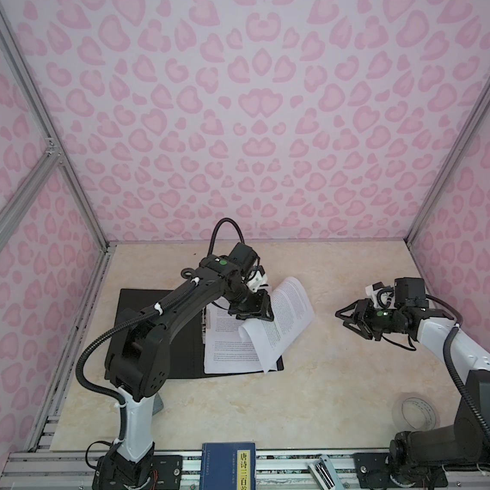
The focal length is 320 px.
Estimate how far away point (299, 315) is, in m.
0.954
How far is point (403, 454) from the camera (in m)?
0.671
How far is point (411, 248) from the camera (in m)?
1.271
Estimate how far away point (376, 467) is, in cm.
75.4
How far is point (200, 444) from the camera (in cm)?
78.2
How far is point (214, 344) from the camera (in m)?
0.955
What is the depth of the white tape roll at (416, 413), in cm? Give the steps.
Actual size ≈ 11.6 cm
Endpoints: (392, 413), (439, 413)
Apparent size = 439 - 392 = 47 px
Distance from the camera = focal length * actual size / apparent size = 320 * 11.6 / 47 = 79.0 cm
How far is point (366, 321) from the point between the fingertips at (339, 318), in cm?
10.6
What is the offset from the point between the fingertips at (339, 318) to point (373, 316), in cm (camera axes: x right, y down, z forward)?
5.3, -2.0, -9.8
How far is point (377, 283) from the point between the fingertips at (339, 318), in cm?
13.5
